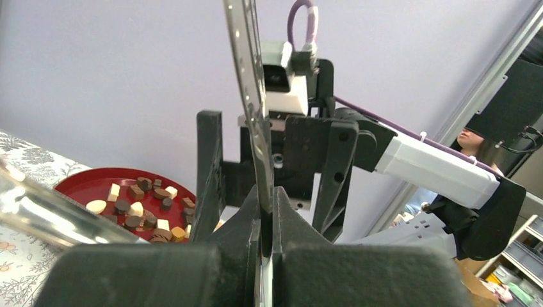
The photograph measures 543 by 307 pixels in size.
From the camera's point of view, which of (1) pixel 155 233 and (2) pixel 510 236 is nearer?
(2) pixel 510 236

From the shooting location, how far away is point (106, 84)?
2.089 feet

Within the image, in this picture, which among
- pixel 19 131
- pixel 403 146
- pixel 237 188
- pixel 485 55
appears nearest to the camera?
pixel 237 188

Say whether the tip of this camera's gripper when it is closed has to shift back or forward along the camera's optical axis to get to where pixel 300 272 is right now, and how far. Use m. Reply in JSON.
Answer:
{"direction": "back", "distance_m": 0.117}

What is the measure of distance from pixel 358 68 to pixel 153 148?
0.542 metres

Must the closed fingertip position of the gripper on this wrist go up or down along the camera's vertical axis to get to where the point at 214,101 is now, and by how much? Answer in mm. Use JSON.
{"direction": "up", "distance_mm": 151}

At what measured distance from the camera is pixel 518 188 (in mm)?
364

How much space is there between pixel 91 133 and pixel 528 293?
12.313 ft

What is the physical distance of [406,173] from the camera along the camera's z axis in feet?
1.166

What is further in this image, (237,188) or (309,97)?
(309,97)

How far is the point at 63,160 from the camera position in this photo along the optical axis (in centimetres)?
59.8

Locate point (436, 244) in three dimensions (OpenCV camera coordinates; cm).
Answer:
(23.8, 12.9, 39.8)

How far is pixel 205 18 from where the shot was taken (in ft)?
1.973

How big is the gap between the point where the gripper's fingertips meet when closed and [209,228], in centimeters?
10.6

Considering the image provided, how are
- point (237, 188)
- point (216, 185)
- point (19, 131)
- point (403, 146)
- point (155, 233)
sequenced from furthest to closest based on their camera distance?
point (19, 131)
point (155, 233)
point (403, 146)
point (237, 188)
point (216, 185)

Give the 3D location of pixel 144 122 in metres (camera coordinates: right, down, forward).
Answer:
(-0.314, -0.083, 0.669)

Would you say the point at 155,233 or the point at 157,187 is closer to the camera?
the point at 155,233

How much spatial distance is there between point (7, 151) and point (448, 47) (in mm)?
986

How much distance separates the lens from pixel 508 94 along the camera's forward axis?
78.0 centimetres

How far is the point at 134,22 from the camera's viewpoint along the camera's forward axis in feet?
1.962

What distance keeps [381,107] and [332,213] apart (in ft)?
1.797

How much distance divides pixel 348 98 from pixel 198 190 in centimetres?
54.7

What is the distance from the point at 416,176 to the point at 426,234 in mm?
116

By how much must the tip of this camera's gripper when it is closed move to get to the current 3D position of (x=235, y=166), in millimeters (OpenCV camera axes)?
(-34, -9, 117)

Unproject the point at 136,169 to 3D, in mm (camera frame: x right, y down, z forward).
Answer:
(-324, 31, 648)

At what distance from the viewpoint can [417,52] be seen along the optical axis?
0.653 meters

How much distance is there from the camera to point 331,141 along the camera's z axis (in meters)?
0.225
